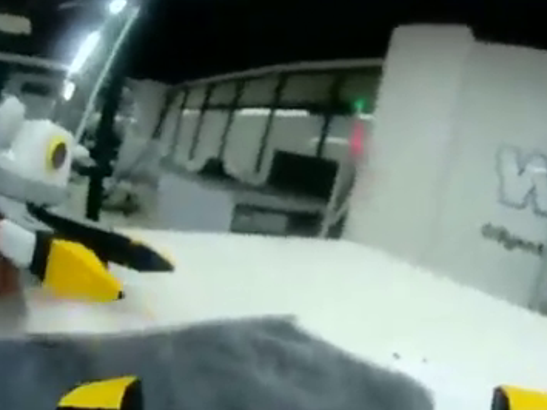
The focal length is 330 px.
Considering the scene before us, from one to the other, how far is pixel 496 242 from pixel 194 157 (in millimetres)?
4860

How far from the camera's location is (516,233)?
6.244ft

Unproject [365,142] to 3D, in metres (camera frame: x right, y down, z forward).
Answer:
(0.771, -0.539, 2.663)

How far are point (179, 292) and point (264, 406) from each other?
23.3cm

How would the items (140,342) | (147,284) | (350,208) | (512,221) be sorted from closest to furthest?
(140,342)
(147,284)
(512,221)
(350,208)

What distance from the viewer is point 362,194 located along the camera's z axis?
2.622m

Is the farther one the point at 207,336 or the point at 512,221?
the point at 512,221

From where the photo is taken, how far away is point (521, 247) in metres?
1.866

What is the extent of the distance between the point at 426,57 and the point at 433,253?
164.8 cm

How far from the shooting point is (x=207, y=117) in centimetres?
550.9

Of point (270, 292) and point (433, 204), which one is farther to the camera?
point (433, 204)

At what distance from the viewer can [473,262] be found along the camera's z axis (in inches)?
83.10

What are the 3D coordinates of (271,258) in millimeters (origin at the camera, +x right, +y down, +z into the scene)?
(-3, 100, 615)

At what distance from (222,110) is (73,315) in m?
5.309

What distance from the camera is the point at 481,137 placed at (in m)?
2.156

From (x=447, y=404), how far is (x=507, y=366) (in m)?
0.178

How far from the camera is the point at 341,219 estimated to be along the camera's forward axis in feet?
8.983

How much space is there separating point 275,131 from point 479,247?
9.999 feet

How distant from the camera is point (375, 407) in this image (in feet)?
0.526

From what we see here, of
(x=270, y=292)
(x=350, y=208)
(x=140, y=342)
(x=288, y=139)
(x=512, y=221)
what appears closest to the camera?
(x=140, y=342)

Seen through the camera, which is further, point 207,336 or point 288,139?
point 288,139

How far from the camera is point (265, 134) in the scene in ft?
14.717

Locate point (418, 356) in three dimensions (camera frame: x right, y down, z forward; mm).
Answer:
(162, 170, 315)
